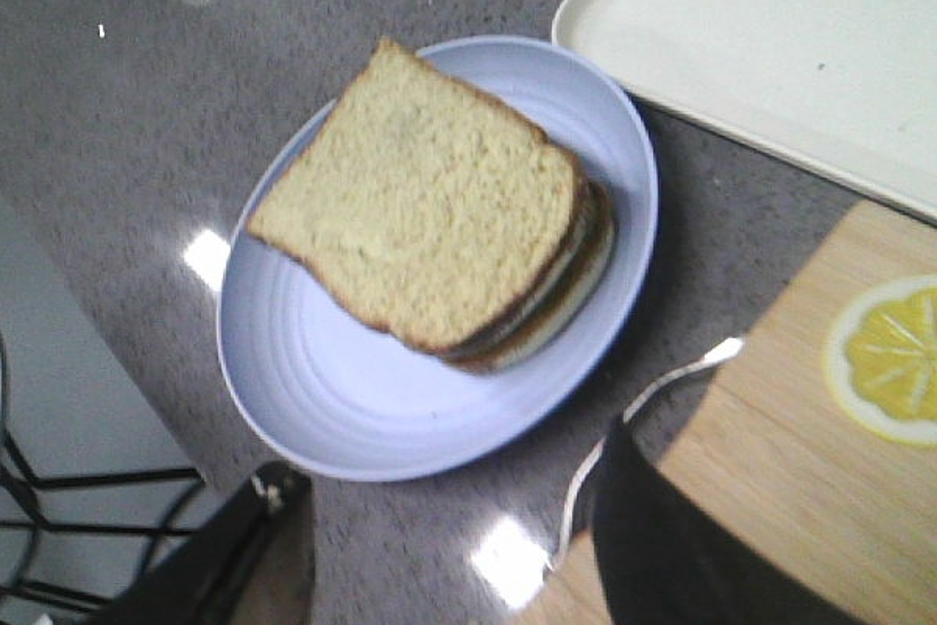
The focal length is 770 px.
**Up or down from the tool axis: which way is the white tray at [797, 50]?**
up

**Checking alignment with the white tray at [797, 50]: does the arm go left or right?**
right

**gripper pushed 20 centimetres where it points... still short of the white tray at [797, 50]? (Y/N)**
Y

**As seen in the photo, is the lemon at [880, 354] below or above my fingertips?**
above

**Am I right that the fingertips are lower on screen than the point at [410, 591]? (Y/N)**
N

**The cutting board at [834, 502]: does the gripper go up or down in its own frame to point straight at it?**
down

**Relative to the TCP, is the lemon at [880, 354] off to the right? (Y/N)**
Y

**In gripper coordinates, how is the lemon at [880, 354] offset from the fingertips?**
right 0.138 metres / down 0.031 metres / forward 0.127 metres

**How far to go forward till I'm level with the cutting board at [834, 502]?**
around 0.105 metres

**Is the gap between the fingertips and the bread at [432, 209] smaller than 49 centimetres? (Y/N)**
Y

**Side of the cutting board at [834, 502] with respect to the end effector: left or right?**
right

